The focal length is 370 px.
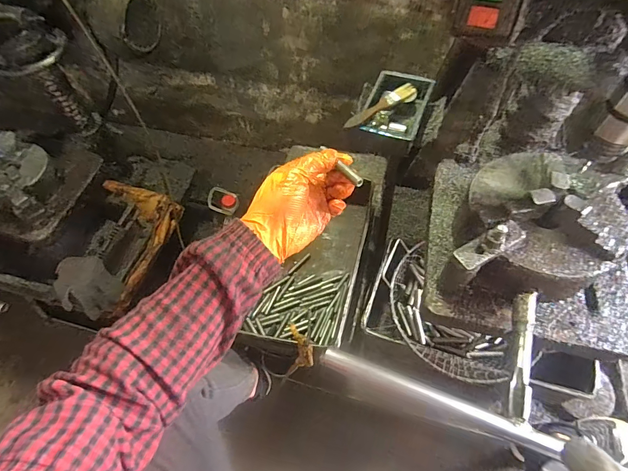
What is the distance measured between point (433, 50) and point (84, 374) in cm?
135.8

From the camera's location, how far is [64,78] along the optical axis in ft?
3.17

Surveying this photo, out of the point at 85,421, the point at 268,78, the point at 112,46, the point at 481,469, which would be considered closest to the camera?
the point at 85,421

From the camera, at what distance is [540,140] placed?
60.7cm

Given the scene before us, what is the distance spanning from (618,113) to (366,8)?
1.08 m

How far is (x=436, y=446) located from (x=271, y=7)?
5.335ft

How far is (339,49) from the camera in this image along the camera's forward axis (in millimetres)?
1362

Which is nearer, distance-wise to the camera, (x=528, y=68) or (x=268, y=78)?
(x=528, y=68)

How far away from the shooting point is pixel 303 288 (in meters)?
0.91

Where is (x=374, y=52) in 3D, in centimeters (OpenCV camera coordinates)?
(21.7, -65.7, 132.3)

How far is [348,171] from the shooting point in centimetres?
41.2

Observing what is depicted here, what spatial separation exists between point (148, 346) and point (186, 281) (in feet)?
0.23

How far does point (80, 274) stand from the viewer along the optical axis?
0.93 metres

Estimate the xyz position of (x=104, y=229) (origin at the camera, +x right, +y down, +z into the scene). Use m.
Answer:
(-0.646, -0.019, 1.142)

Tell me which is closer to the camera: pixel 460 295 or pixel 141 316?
pixel 141 316

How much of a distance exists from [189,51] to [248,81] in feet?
0.86

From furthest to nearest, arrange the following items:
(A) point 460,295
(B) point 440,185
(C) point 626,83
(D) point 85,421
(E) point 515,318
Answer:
(B) point 440,185 → (A) point 460,295 → (E) point 515,318 → (C) point 626,83 → (D) point 85,421

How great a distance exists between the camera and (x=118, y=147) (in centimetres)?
123.8

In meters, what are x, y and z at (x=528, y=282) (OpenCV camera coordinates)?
(0.266, 0.058, 0.453)

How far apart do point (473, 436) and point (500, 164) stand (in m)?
1.09

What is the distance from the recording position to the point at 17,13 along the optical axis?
2.375 ft

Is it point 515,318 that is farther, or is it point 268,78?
point 268,78

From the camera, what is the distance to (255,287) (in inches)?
15.24
